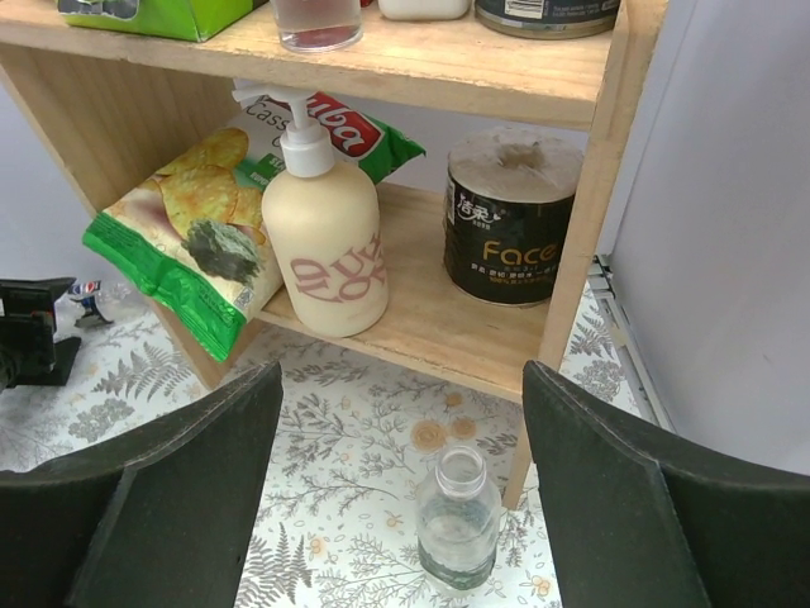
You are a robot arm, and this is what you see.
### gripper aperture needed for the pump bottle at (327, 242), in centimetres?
7.3 centimetres.

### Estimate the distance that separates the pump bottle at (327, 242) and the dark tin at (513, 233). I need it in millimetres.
128 millimetres.

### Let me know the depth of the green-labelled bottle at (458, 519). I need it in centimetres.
32.3 centimetres.

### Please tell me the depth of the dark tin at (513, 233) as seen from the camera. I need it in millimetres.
346 millimetres.

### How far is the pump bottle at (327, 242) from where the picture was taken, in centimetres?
31.5 centimetres.

